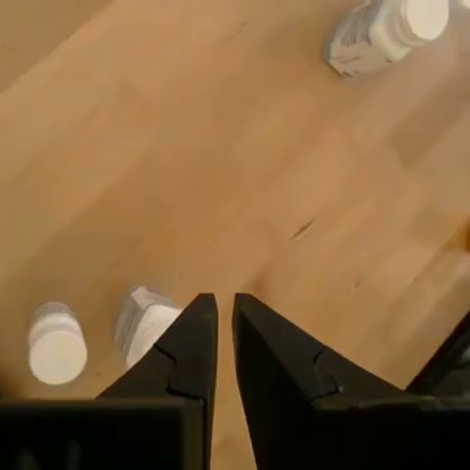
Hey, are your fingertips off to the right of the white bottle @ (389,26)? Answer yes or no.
No
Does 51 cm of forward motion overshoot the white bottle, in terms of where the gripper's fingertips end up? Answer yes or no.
Yes
